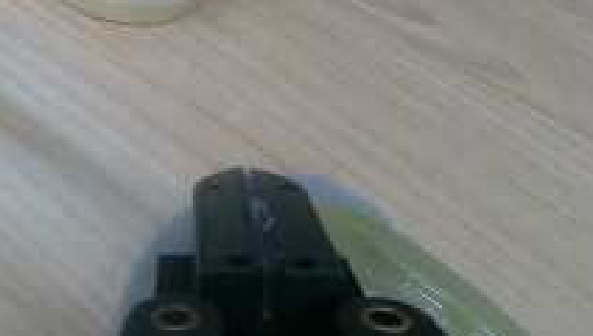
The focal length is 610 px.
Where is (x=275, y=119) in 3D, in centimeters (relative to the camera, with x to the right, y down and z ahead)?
(-0.7, -1.5, 18.9)

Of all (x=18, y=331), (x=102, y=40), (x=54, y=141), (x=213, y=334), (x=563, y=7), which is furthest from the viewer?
(x=563, y=7)

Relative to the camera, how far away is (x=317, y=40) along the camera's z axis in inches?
8.40

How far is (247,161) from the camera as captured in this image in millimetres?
178

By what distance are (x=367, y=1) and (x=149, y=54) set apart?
89mm

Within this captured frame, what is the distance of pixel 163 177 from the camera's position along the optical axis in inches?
6.47

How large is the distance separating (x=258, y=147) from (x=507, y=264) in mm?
81

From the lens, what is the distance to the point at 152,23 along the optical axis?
191 millimetres

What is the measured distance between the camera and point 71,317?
13.5 centimetres

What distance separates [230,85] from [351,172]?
0.148 ft

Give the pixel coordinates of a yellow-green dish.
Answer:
(446, 292)

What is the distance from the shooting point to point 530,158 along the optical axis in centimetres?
21.9

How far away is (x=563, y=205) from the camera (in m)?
0.213

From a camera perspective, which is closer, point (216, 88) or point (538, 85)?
point (216, 88)

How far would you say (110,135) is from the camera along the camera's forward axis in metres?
0.165

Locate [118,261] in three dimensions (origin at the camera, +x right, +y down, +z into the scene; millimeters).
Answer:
(-44, 23, 147)

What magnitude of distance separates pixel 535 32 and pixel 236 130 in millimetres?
139

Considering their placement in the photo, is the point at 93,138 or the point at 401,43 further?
the point at 401,43
